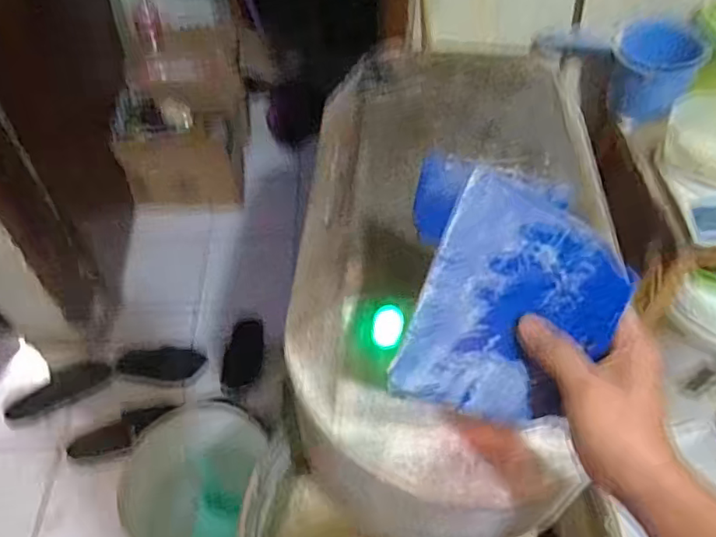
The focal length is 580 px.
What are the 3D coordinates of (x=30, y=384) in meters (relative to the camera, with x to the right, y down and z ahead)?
(-0.910, 0.322, 1.626)

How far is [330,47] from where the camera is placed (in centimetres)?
217.6

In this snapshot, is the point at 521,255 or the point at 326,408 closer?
the point at 521,255

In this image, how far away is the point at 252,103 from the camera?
2.23 metres

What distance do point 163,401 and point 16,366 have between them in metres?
0.43

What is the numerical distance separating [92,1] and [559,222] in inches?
73.72

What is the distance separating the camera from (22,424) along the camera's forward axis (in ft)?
5.20

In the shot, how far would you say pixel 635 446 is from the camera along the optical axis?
0.36 meters

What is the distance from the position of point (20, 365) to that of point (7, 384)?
0.200 feet

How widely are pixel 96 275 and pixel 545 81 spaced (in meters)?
1.44

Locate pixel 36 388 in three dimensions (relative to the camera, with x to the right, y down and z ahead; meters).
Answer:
(-0.898, 0.336, 1.636)

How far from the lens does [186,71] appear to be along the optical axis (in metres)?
2.10

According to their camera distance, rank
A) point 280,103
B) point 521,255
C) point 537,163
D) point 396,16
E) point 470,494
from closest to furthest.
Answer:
point 521,255
point 470,494
point 537,163
point 396,16
point 280,103

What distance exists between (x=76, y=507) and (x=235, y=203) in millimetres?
1054

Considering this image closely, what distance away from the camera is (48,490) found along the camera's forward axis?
150.6 cm

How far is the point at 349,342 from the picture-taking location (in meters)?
0.59

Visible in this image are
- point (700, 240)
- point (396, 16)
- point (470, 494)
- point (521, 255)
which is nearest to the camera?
point (521, 255)

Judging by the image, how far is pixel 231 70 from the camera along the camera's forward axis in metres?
2.13

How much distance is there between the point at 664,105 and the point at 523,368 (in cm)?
68.9

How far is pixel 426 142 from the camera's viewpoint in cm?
71.9

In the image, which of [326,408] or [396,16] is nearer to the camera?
[326,408]

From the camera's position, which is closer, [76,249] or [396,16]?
[396,16]

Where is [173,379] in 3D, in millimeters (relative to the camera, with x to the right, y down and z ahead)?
(-533, 320, 1685)
